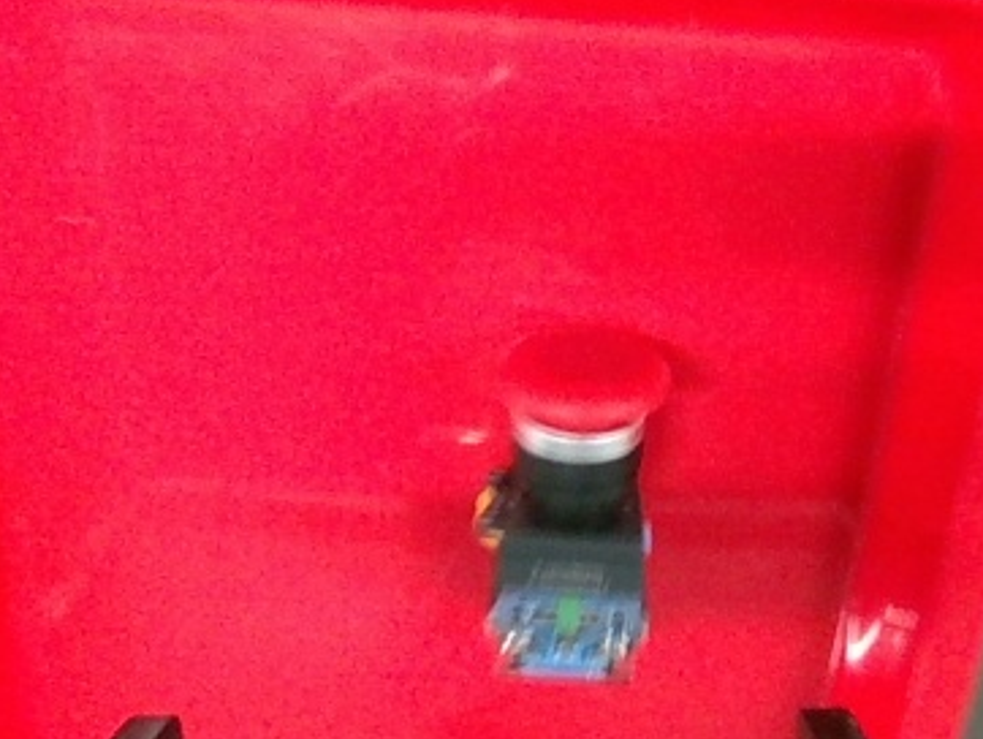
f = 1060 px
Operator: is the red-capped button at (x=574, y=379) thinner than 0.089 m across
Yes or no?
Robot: yes
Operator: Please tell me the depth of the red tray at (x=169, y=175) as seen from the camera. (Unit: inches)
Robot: 9.0
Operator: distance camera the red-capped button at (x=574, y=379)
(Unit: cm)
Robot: 24.3
